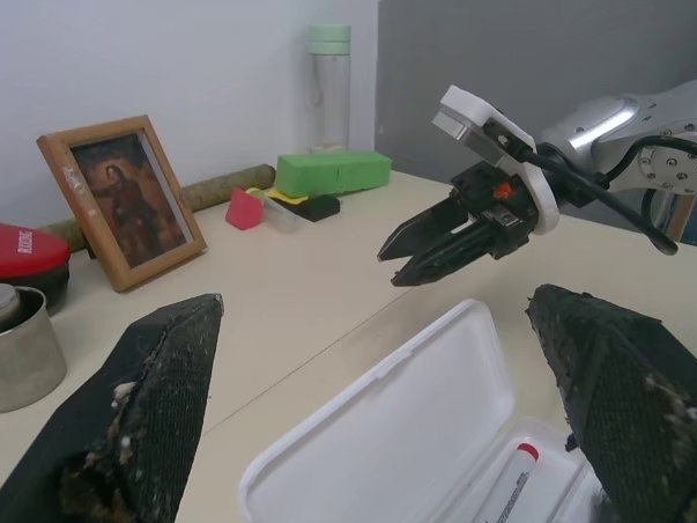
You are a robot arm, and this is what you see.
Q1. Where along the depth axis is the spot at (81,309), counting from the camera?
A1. Roughly 47.2 cm.

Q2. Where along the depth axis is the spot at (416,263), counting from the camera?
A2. Roughly 31.0 cm.

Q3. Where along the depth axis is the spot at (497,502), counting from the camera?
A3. Roughly 26.1 cm.

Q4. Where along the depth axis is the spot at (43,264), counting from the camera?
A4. Roughly 46.1 cm.

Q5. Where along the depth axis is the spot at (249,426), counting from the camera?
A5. Roughly 32.7 cm.

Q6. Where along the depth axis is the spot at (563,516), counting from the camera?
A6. Roughly 26.2 cm.

